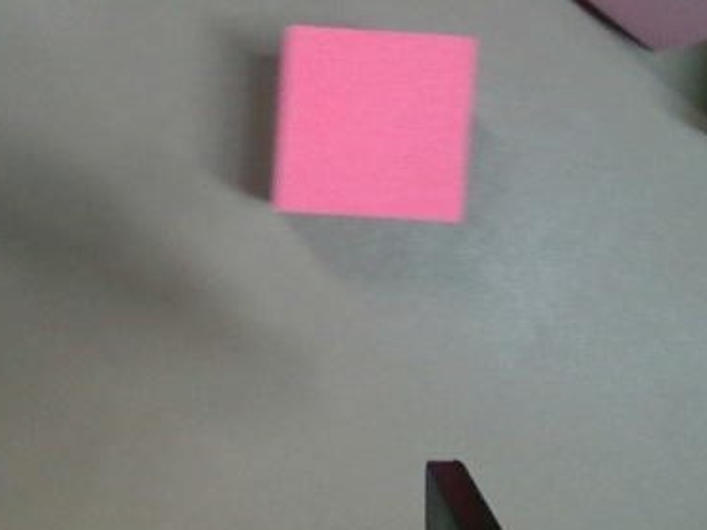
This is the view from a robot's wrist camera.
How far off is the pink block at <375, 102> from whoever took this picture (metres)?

0.237 metres from the camera.

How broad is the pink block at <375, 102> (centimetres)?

6.1 centimetres or so.

